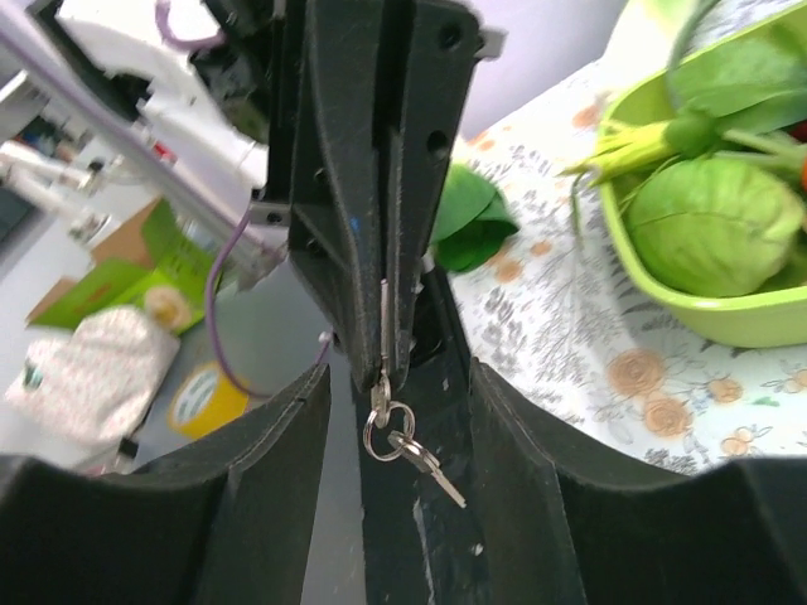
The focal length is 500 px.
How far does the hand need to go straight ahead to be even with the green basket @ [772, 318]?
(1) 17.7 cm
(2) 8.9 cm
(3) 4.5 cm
(2) 8.9 cm
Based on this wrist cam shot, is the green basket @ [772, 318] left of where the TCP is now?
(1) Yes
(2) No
(2) No
